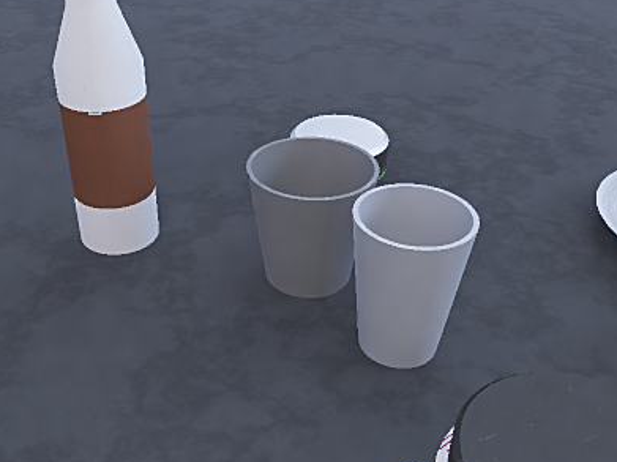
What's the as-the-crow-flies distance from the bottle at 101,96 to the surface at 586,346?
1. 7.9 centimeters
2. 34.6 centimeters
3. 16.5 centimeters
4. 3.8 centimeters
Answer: 2
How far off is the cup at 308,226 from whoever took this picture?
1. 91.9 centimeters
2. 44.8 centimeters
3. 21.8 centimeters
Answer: 2
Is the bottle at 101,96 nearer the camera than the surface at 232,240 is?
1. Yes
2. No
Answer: 1
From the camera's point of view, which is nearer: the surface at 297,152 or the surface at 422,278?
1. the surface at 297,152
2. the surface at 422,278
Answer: 2
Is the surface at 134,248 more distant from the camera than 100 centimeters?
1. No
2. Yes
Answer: 1
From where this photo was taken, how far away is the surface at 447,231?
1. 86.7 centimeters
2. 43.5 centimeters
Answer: 2
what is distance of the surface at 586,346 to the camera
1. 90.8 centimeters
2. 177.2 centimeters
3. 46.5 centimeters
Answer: 3
